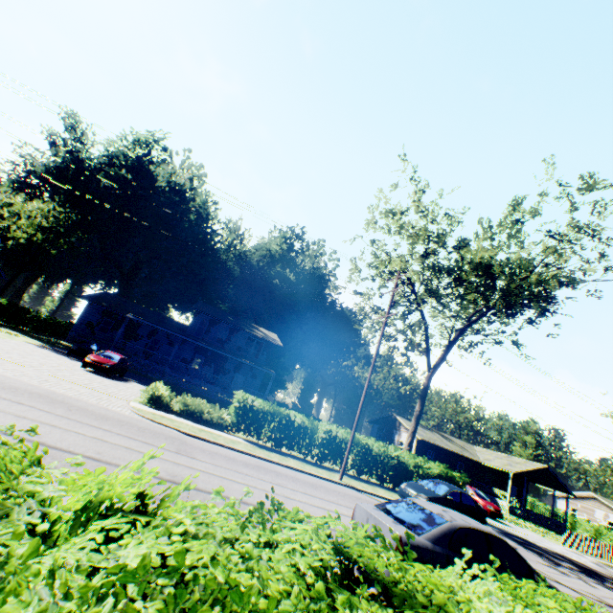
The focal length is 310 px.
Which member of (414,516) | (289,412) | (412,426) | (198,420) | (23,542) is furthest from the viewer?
(412,426)

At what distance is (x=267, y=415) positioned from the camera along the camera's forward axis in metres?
17.4

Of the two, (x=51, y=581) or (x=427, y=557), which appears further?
(x=427, y=557)

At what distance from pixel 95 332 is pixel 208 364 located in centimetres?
1174

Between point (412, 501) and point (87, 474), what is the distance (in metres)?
6.92

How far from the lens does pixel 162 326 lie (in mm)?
29844

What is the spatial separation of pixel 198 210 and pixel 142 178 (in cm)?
1527

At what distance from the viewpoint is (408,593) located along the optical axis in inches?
73.0

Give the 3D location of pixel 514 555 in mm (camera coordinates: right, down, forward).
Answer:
(4158, 4961, 6117)

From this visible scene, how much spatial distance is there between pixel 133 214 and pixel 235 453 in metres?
40.5

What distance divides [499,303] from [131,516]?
25.3 meters

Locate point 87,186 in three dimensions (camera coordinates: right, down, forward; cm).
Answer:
(-3570, -1961, 5000)

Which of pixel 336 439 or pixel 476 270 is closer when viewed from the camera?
pixel 336 439

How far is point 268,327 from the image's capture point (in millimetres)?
57312

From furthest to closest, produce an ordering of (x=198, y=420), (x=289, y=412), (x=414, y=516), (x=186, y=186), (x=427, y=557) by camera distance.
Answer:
(x=186, y=186) → (x=289, y=412) → (x=198, y=420) → (x=414, y=516) → (x=427, y=557)

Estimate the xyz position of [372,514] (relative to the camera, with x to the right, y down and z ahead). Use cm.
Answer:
(130, 412, 606)

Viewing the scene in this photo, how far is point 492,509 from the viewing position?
23.8 m

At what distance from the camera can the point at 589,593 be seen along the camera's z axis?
11.6 meters

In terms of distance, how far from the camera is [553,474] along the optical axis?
38.1 meters

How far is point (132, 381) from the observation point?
24594 millimetres

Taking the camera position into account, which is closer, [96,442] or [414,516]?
[414,516]

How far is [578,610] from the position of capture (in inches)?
102

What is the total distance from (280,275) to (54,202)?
3742 cm
